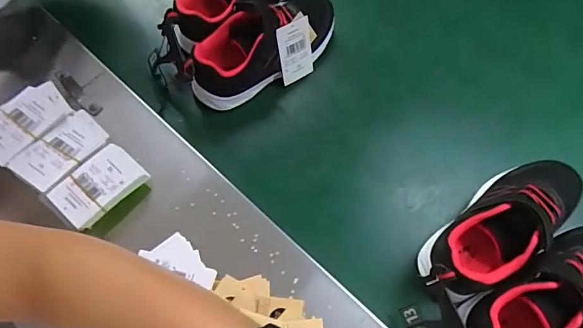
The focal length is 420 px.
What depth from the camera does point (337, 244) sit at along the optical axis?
1.654ft

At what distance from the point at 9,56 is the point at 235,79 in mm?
295

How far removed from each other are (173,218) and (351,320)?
0.703 ft

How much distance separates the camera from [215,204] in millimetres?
458

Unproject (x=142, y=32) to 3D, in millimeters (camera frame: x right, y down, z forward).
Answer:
(-214, -191, 607)

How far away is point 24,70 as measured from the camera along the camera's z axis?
0.549 m

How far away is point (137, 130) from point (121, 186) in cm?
8.8

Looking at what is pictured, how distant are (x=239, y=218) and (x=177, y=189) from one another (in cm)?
7.7

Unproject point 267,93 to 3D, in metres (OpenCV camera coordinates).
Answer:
(-0.031, -0.091, 0.537)

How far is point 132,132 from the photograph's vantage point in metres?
0.491

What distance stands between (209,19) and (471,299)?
43.8cm

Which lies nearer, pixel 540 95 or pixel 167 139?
pixel 167 139

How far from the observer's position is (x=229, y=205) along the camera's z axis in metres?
0.460

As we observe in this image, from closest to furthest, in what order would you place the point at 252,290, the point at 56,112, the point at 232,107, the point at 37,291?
the point at 37,291 < the point at 252,290 < the point at 56,112 < the point at 232,107

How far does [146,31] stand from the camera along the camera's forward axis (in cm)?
60.6

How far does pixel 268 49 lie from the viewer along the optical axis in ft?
1.590

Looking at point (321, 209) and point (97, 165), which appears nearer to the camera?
point (97, 165)

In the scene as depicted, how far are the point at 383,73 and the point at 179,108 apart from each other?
26.6 centimetres

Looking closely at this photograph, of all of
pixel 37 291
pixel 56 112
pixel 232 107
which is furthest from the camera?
pixel 232 107

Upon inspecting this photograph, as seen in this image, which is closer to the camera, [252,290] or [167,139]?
[252,290]

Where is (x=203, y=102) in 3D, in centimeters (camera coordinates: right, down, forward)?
(-10.8, -7.6, 51.9)

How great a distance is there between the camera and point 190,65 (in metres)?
0.469

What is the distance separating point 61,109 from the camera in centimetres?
46.1
